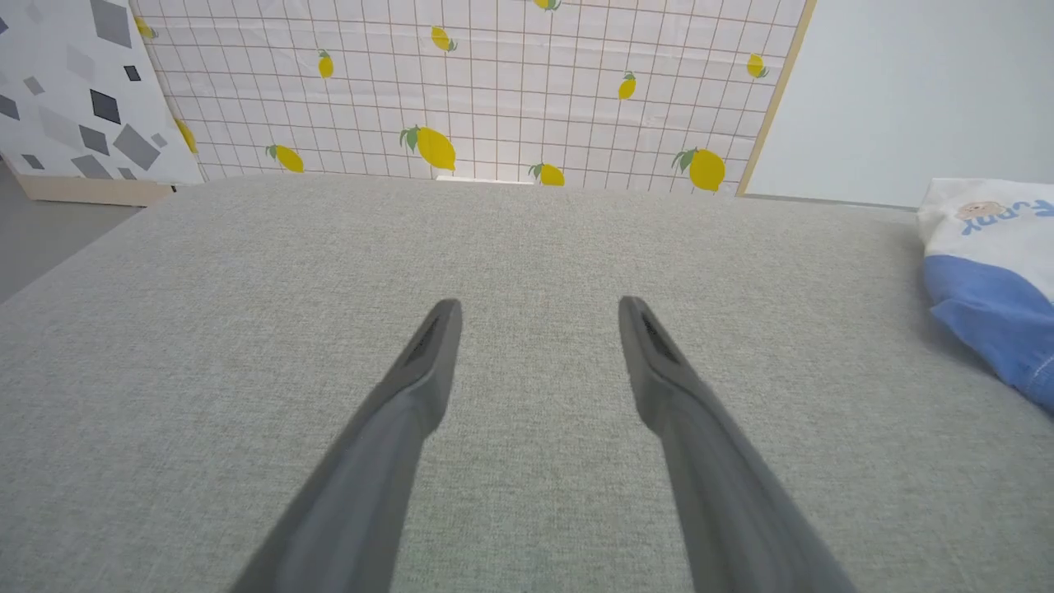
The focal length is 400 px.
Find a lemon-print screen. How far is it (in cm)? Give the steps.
Position in the image: (494, 83)
Opposite edges: (165, 95), (780, 95)
Size in pixels = 780 − 165 = 615 px
Real size ≈ 125.9 cm
Distance = focal length × real size ÷ size in pixels = 400 × 125.9 ÷ 615 = 81.9 cm
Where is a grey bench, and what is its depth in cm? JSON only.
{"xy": [206, 289], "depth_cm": 24.1}
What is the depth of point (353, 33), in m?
0.736
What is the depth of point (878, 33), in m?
0.824
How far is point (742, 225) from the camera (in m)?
0.334
